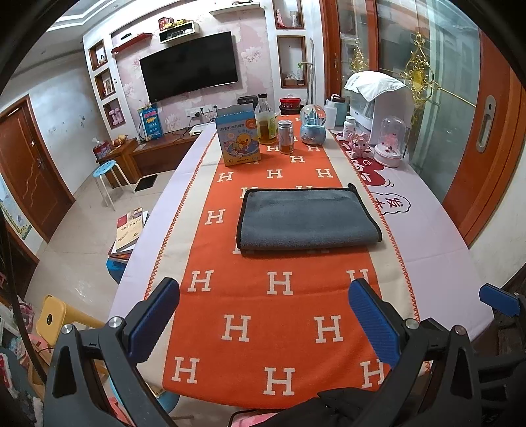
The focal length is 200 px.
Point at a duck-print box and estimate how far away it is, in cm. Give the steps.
Location: (239, 136)
Edges: (218, 138), (257, 131)
Apparent size = √((257 − 218)² + (138 − 131)²) = 40 px
Real size ≈ 12.1 cm
Distance = focal length × real size ÷ apparent size = 200 × 12.1 ÷ 40 = 60.5 cm
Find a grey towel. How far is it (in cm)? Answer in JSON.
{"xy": [307, 218], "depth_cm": 44.2}
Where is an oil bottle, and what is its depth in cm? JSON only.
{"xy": [266, 120], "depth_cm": 67.9}
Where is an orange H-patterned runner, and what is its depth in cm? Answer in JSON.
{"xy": [279, 328], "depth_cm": 29.6}
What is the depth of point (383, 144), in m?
0.57
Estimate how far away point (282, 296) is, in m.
0.34
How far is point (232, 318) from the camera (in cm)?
31.5
